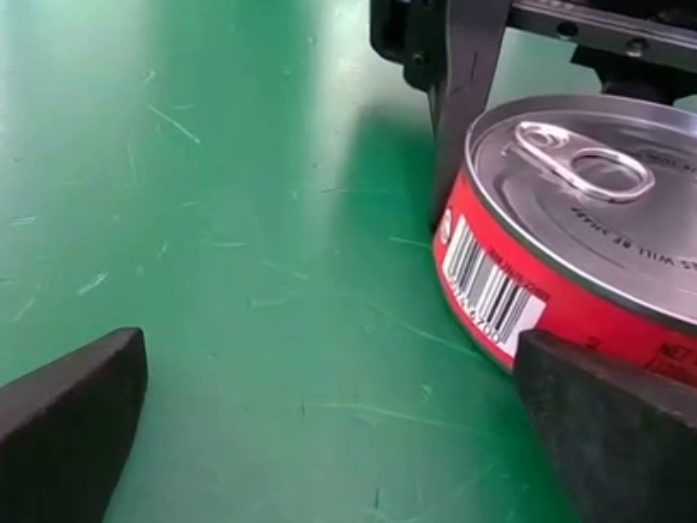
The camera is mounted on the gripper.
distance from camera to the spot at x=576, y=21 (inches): 6.1
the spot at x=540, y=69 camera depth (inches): 9.7
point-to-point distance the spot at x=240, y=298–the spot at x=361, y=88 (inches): 4.7
